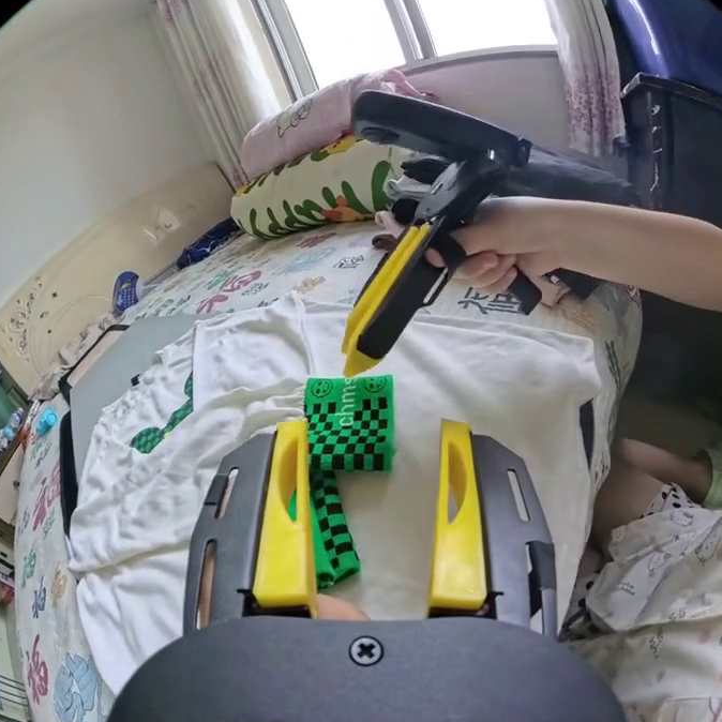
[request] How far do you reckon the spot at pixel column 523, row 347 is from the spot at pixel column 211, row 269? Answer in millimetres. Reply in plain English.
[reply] A string stretched from the spot at pixel column 523, row 347 to the spot at pixel column 211, row 269 would measure 1781 mm.
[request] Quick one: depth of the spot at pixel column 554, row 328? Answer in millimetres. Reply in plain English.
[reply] The depth of the spot at pixel column 554, row 328 is 421 mm.
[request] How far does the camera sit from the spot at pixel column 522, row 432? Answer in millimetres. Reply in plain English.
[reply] Along the camera's viewing axis, the spot at pixel column 522, row 432 is 282 mm out.
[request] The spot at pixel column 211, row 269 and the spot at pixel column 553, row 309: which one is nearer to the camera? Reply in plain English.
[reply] In the depth comparison of the spot at pixel column 211, row 269 and the spot at pixel column 553, row 309, the closer one is the spot at pixel column 553, row 309.
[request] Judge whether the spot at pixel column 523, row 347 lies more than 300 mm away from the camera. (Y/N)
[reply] Y
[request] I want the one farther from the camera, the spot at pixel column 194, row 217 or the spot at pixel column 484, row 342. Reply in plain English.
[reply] Depth comparison of the spot at pixel column 194, row 217 and the spot at pixel column 484, row 342: the farther is the spot at pixel column 194, row 217.
